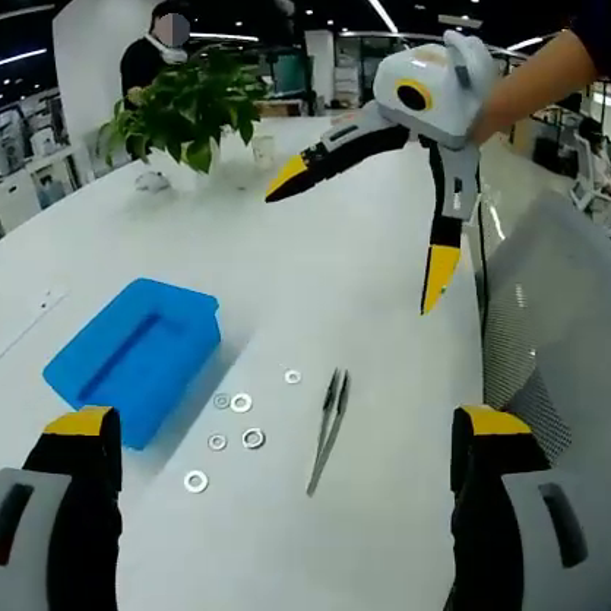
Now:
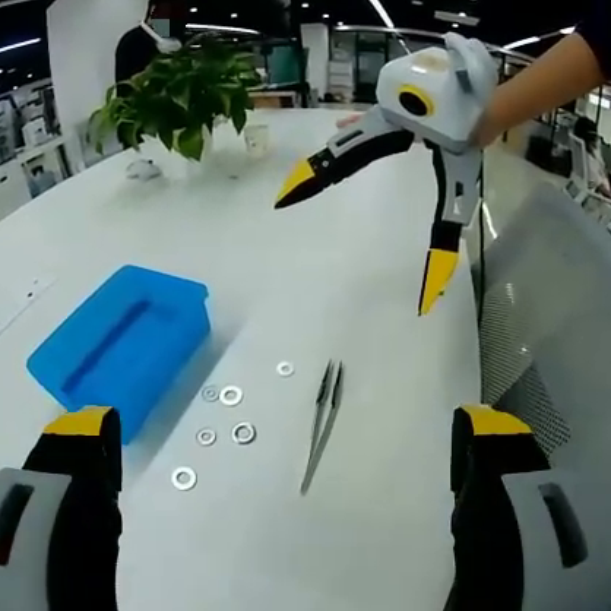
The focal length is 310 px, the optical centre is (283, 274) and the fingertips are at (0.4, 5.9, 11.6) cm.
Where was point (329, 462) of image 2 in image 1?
[336, 466]
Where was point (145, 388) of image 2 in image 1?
[158, 396]
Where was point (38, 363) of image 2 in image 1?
[54, 372]
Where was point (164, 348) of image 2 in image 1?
[176, 359]
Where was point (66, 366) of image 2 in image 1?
[82, 375]
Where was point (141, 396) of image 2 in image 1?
[154, 405]
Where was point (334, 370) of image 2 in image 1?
[339, 378]
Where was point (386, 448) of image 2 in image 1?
[390, 451]
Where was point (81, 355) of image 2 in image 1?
[96, 365]
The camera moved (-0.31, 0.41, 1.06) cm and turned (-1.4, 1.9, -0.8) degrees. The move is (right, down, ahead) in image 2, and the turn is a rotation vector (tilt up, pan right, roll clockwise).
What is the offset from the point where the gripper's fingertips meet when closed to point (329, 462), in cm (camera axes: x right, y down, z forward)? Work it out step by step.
Same point in image 1: (336, 466)
Lens distortion: too large to triangulate
Depth ≈ 19.6 cm
Right of the camera ≈ 3.4 cm
Down from the camera ≈ 13.9 cm
Offset = (right, down, depth) - fingertips = (3.4, 13.9, 19.6) - (0.4, 5.9, 11.6) = (3.0, 8.0, 8.0) cm
Between the fingers? no
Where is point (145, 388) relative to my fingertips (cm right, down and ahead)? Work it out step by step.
Same point in image 1: (158, 396)
Lens distortion: too large to triangulate
Depth ≈ 22.1 cm
Right of the camera ≈ -11.2 cm
Down from the camera ≈ 9.2 cm
Offset = (right, down, depth) - fingertips = (-11.2, 9.2, 22.1) - (0.4, 5.9, 11.6) = (-11.6, 3.3, 10.5) cm
Between the fingers? no
